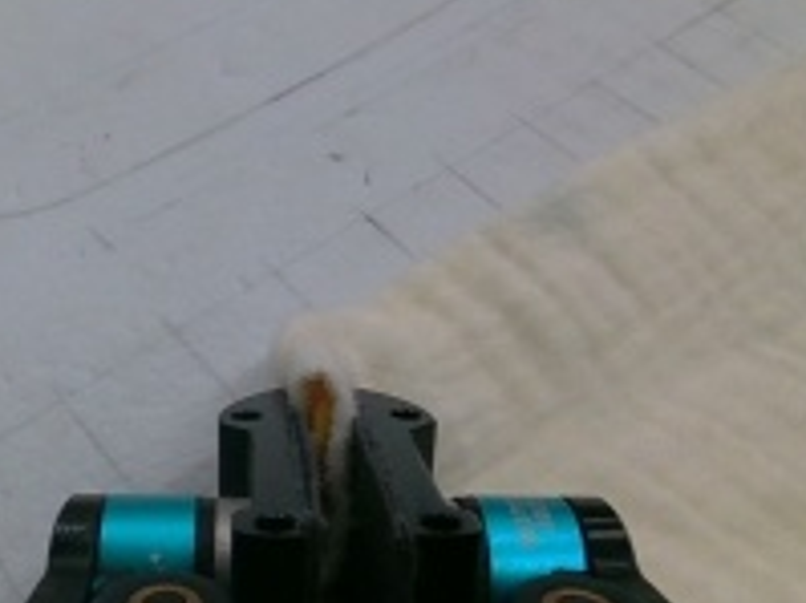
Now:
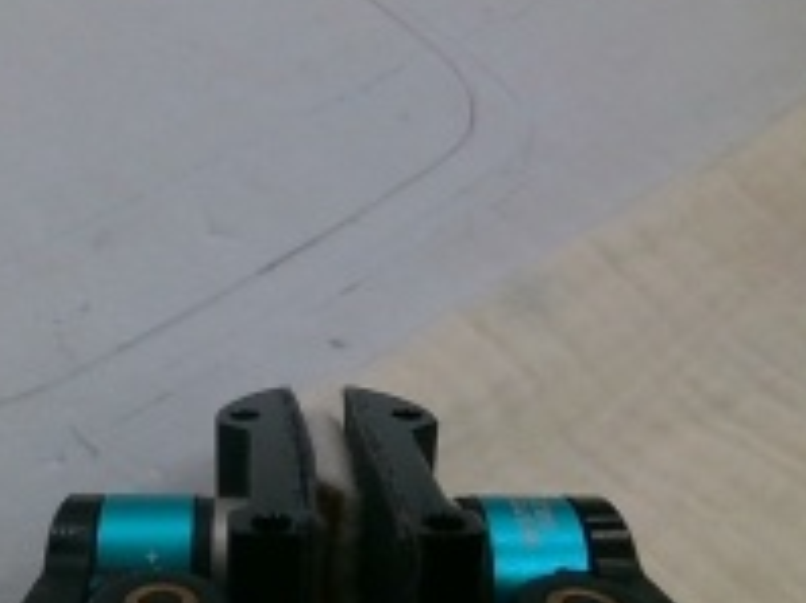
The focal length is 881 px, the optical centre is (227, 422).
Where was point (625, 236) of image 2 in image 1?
[636, 58]
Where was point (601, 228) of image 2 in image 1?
[611, 52]
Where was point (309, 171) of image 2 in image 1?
[321, 17]
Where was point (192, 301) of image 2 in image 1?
[203, 127]
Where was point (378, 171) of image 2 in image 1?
[388, 14]
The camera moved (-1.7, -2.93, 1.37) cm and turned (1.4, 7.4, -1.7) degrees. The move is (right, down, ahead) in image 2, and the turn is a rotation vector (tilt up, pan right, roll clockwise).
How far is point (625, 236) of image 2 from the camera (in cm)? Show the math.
Same point in image 1: (636, 58)
Lens distortion: small
Corrected for the turn = (636, 58) rotated by (-1.4, -7.4, 1.7) degrees = (511, 110)
Parallax in y = 110 - 236 = -126 px
Pixels from centre = 110 - 422 = -312 px
Depth = (focal length * move down - pixels from centre * move ahead) / parallax = (881 * (-2.93) - (-312) * 1.37) / (-126) = (-2581.33 - (-427.44)) / (-126) = -2153.89 / (-126) = 17.1 cm
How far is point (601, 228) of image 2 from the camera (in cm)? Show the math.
Same point in image 1: (611, 52)
Lens distortion: small
Corrected for the turn = (611, 52) rotated by (-1.4, -7.4, 1.7) degrees = (489, 103)
Parallax in y = 103 - 228 = -125 px
Pixels from centre = 103 - 422 = -319 px
Depth = (focal length * move down - pixels from centre * move ahead) / parallax = (881 * (-2.93) - (-319) * 1.37) / (-125) = (-2581.33 - (-437.03)) / (-125) = -2144.3 / (-125) = 17.2 cm
